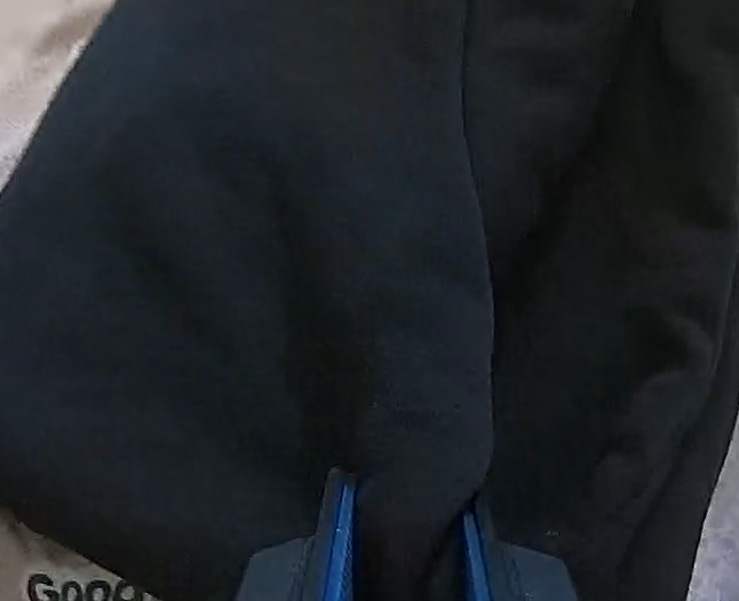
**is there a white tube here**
no

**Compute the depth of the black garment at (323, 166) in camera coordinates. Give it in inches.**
5.6

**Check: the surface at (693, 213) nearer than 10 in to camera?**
yes

